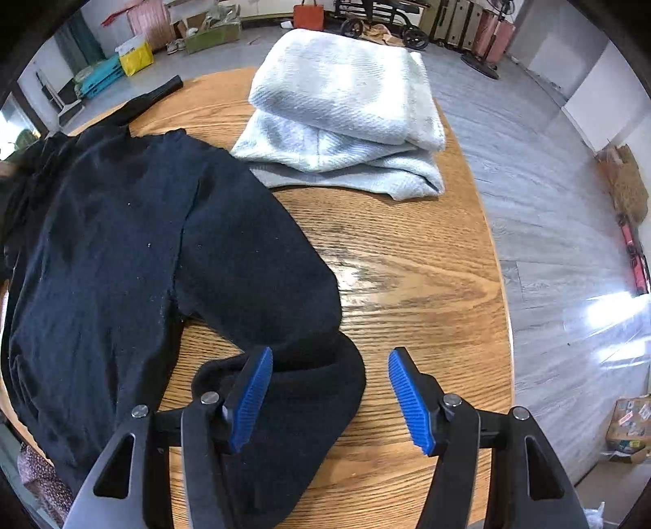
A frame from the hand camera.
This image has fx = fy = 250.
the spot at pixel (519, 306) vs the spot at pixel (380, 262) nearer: spot at pixel (380, 262)
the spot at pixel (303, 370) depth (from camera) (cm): 15.6
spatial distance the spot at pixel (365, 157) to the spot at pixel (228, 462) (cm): 26.2
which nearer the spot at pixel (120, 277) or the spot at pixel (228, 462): spot at pixel (228, 462)
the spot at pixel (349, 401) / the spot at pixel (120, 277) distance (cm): 22.1
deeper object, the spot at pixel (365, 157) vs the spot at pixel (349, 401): spot at pixel (365, 157)
